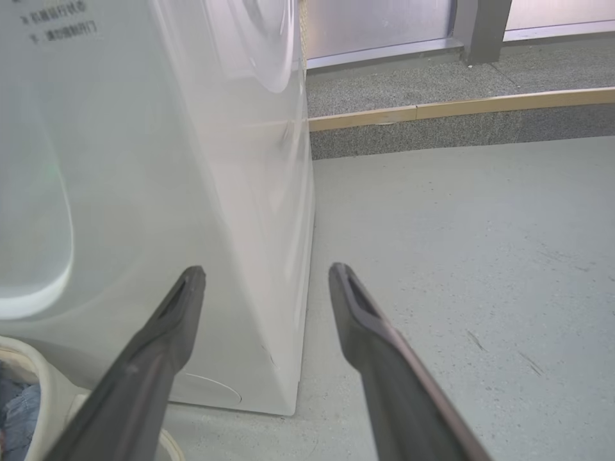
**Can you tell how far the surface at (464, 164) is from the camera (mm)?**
around 790 millimetres

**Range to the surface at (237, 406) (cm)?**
around 36.5 centimetres

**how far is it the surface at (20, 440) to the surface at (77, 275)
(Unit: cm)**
around 20.1 centimetres

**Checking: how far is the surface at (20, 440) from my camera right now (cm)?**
around 24.9 centimetres

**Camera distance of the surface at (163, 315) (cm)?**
around 7.8 centimetres

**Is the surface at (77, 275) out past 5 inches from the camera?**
yes

